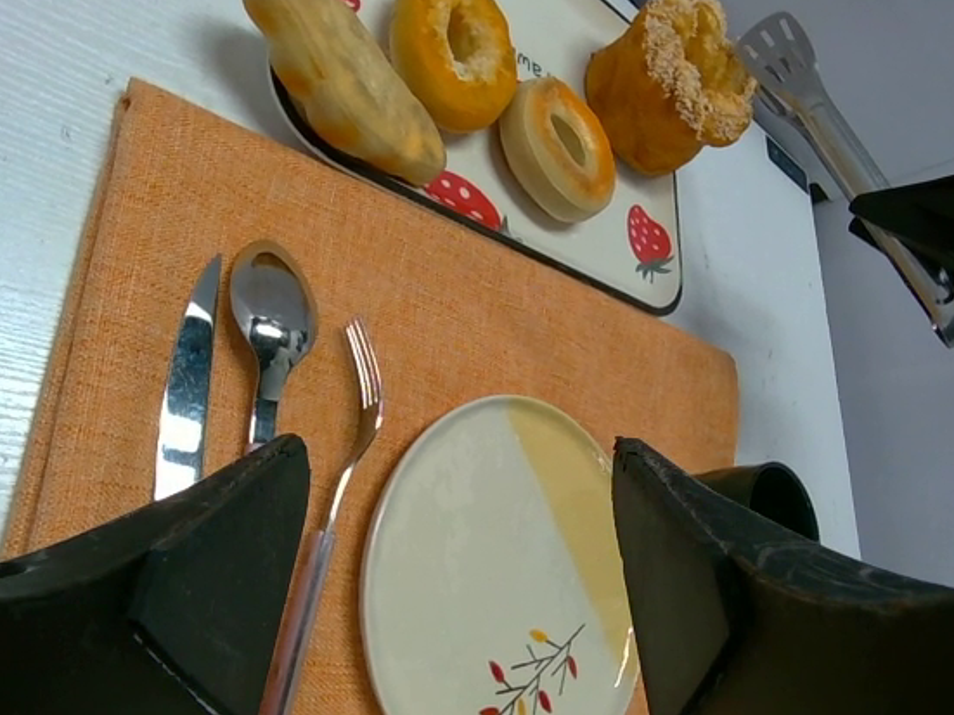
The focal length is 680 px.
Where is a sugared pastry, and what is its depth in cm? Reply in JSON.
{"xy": [670, 87], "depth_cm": 47.7}
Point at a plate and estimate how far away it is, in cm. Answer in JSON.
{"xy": [492, 589], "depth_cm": 35.4}
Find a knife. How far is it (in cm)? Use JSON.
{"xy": [180, 442], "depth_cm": 26.4}
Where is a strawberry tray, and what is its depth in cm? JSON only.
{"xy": [561, 9], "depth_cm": 53.2}
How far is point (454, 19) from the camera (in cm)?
39.7
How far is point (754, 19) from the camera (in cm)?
66.2
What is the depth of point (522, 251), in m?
0.424
